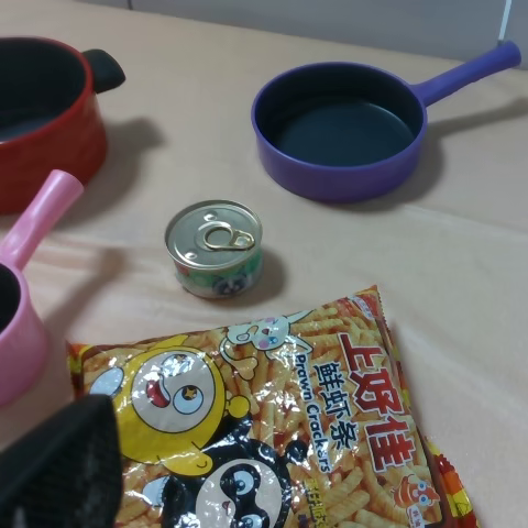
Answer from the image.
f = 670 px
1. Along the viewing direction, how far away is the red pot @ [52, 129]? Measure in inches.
The red pot @ [52, 129] sits about 19 inches away.
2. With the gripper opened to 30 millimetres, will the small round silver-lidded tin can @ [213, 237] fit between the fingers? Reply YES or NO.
NO
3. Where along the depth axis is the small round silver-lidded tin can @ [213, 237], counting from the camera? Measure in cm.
45 centimetres, roughly.
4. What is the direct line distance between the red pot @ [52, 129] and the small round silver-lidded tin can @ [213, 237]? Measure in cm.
Approximately 14 centimetres.
